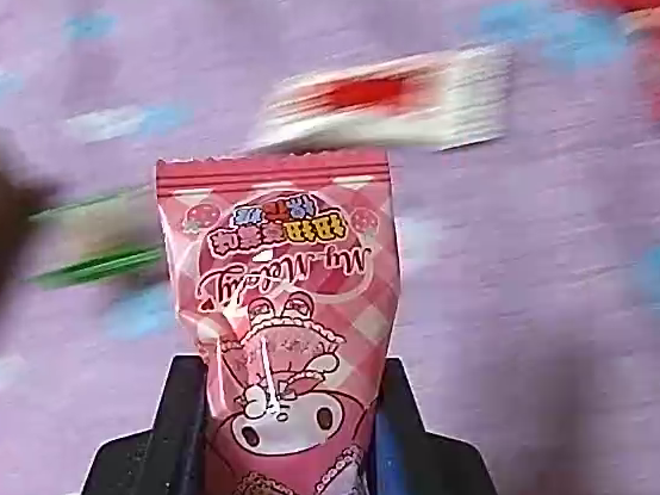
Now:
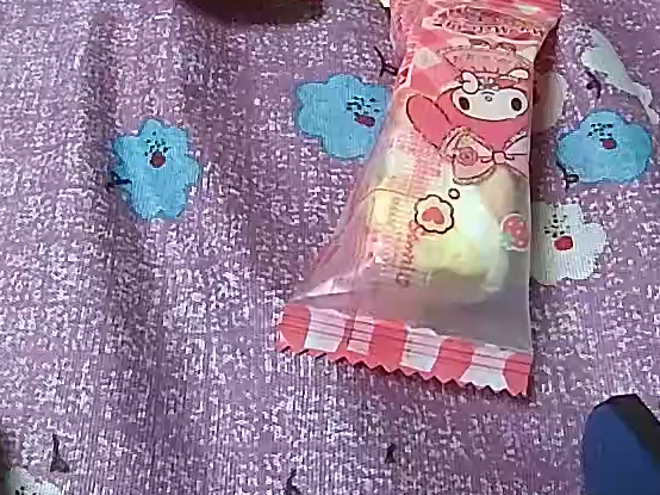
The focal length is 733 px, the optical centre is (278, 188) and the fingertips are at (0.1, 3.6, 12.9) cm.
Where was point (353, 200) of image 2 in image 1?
out of view
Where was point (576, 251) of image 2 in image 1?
out of view
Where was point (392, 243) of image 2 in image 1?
out of view
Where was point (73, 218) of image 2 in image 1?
[641, 332]
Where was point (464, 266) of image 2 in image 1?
out of view
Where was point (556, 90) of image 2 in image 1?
out of view
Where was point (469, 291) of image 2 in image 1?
out of view
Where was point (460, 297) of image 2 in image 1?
out of view
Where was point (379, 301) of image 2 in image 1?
out of view
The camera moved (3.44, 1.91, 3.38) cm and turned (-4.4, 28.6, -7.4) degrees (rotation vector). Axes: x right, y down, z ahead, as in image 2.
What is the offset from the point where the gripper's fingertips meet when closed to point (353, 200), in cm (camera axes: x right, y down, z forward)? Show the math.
Match in image 1: out of view, so can't triangulate
Depth by eye ~ 12.9 cm
Right of the camera = (x - centre x) * depth / focal length = (353 - 278) * 12.9 / 733 = 1.3 cm
Down from the camera = (y - centre y) * depth / focal length = (200 - 188) * 12.9 / 733 = 0.2 cm
Offset = (right, down, depth) - fingertips = (1.3, 0.2, 12.9) - (0.1, 3.6, 12.9) = (1.2, -3.4, 0.0) cm
If I closed now, would that point be between the fingertips? no
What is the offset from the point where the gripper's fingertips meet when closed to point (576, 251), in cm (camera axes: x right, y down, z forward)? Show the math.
Match in image 1: out of view, so can't triangulate
Depth by eye ~ 13.1 cm
Right of the camera ~ 5.7 cm
Down from the camera ~ 1.2 cm
Offset = (right, down, depth) - fingertips = (5.7, 1.2, 13.1) - (0.1, 3.6, 12.9) = (5.6, -2.4, 0.2) cm
If I closed now, would that point be between the fingertips? no
